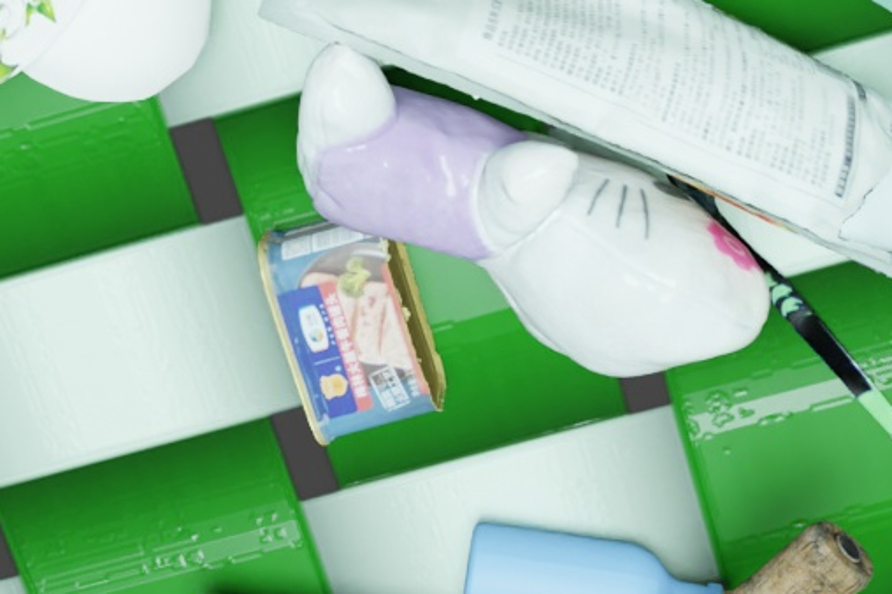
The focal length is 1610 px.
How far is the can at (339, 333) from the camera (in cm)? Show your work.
Opposite edges: (318, 222), (383, 425)
Real size ~ 9.7 cm
Size in pixels = sqrt((383 - 318)**2 + (425 - 222)**2) = 213 px
Distance = focal length * real size / size in pixels = 1610 * 9.7 / 213 = 73.3 cm
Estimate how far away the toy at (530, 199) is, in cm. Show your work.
Opposite edges: (302, 89), (750, 345)
Real size ~ 21.6 cm
Size in pixels = sqrt((750 - 302)**2 + (345 - 89)**2) = 516 px
Distance = focal length * real size / size in pixels = 1610 * 21.6 / 516 = 67.4 cm
